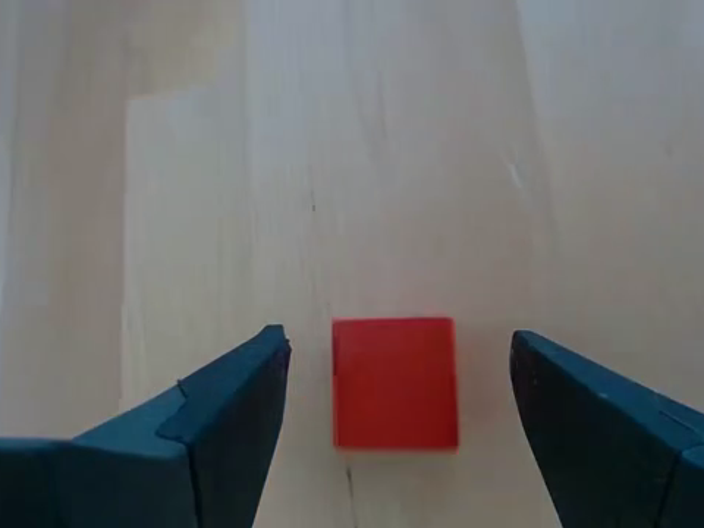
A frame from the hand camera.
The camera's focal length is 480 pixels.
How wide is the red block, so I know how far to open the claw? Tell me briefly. Approximately 1.2 inches.
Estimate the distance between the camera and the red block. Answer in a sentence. It's roughly 4.6 inches from the lens.
